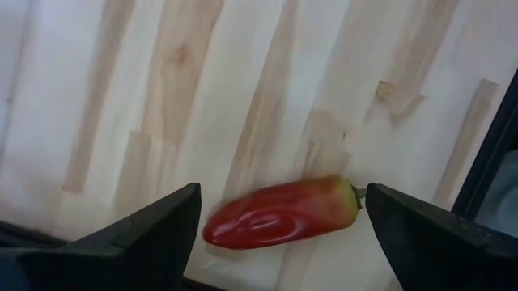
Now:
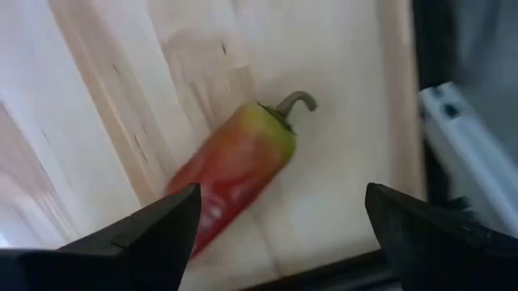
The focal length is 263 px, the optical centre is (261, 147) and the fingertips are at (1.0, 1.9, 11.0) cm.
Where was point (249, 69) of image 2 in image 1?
[351, 156]
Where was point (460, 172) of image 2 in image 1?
out of view
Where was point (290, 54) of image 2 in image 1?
[381, 162]
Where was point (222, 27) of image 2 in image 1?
[352, 121]
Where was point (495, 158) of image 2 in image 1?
out of view
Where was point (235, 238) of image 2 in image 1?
[263, 255]
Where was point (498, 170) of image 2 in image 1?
out of view
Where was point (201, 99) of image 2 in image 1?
[310, 154]
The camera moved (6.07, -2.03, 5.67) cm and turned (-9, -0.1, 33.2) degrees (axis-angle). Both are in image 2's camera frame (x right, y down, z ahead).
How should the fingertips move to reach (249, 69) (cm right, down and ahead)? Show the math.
Same point in image 1: (351, 156)
Lens distortion: small
Corrected for the turn = (351, 156) rotated by (9, 0.1, -33.2) degrees = (332, 64)
Parallax in x = 332 - 249 = 83 px
Pixels from centre = 332 - 261 = 71 px
Depth = (focal length * move right - pixels from centre * move ahead) / parallax = (263 * 6.07 - 71 * 5.67) / 83 = (1596.41 - 402.57) / 83 = 1193.84 / 83 = 14.4 cm
Right of the camera = (x - centre x) * depth / focal length = (249 - 261) * 14.4 / 263 = -0.7 cm
Down from the camera = (y - centre y) * depth / focal length = (69 - 147) * 14.4 / 263 = -4.3 cm
From the fingertips = (right, down, depth) - fingertips = (-0.7, -4.3, 14.4) - (1.0, 1.9, 11.0) = (-1.7, -6.2, 3.4) cm
Is that point where the fingertips would close? no
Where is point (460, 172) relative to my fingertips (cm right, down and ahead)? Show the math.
Same point in image 1: out of view, so can't triangulate
Depth by eye ≈ 14.8 cm
Right of the camera = (x - centre x) * depth / focal length = (460 - 261) * 14.8 / 263 = 11.2 cm
Down from the camera = (y - centre y) * depth / focal length = (172 - 147) * 14.8 / 263 = 1.4 cm
From the fingertips = (right, down, depth) - fingertips = (11.2, 1.4, 14.8) - (1.0, 1.9, 11.0) = (10.2, -0.5, 3.8) cm
Is that point where the fingertips would close? no
